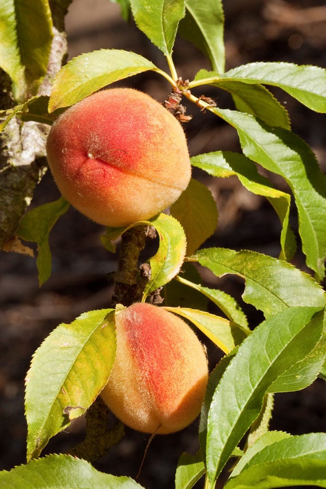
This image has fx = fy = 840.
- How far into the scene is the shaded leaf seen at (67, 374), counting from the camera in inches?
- roughly 14.2 inches
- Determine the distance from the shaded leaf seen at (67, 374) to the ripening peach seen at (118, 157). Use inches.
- roughly 3.9 inches
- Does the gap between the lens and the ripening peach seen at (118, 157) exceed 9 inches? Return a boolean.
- true
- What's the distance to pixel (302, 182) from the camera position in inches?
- roughly 17.0 inches
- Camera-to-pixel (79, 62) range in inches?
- roughly 15.6 inches
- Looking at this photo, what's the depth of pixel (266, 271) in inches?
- roughly 16.4 inches
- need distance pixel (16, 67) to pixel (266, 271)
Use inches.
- roughly 6.6 inches
